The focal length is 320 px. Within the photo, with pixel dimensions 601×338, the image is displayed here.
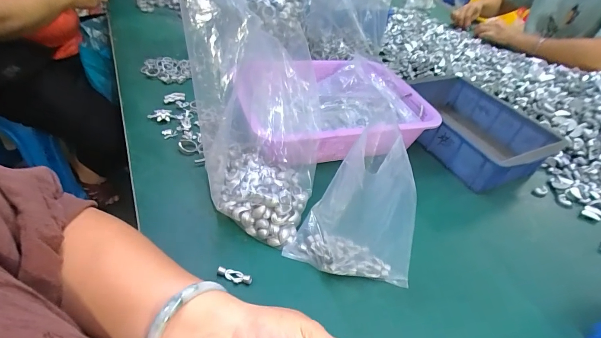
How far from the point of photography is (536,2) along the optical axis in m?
1.11

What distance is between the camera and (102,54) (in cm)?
84.0

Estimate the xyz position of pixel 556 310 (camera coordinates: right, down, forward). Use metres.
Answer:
(0.296, 0.163, 0.372)

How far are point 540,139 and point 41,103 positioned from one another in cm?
110.3

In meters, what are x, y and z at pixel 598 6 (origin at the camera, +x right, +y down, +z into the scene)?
(0.851, -0.464, 0.918)

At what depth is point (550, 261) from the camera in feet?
1.41

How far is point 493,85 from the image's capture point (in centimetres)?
68.9

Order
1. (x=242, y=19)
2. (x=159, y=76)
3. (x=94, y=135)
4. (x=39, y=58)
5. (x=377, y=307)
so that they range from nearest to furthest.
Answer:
(x=242, y=19) < (x=377, y=307) < (x=159, y=76) < (x=39, y=58) < (x=94, y=135)

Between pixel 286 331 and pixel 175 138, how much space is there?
374 mm

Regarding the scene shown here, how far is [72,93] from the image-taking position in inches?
33.07

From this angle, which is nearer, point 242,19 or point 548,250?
point 242,19

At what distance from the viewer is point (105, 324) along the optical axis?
23.1 centimetres

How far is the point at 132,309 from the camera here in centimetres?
23.3

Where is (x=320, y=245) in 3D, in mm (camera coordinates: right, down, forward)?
(23, 90, 376)

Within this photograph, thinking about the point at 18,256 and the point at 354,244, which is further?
the point at 354,244

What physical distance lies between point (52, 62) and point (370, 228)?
90.2 centimetres

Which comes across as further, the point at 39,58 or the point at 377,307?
the point at 39,58

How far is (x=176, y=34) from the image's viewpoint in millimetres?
777

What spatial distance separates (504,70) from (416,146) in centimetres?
35.2

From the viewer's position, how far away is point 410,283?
36.8 cm

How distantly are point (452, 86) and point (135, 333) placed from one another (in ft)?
2.22

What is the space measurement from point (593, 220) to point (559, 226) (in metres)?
0.06

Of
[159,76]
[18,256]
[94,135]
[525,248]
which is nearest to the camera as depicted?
[18,256]
